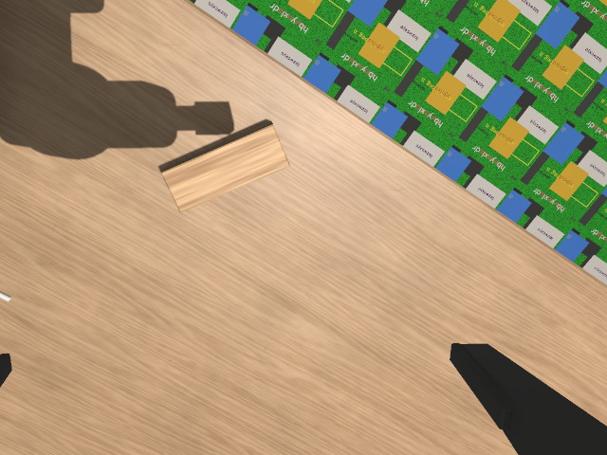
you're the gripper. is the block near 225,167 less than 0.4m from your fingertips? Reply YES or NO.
YES.

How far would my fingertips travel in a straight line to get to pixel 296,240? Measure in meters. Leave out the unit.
0.321

